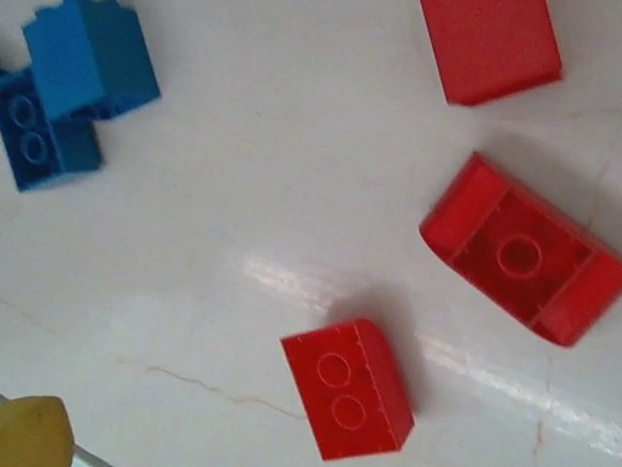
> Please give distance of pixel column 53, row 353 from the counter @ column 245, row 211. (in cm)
Somewhere around 14.3cm.
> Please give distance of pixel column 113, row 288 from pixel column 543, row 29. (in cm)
Somewhere around 21.4cm.
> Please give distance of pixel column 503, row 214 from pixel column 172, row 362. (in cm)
Somewhere around 16.7cm.
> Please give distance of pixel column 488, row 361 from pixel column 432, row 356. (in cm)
Somewhere around 2.0cm.
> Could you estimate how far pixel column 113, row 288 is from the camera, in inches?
About 10.6in.
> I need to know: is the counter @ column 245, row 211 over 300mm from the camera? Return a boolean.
false
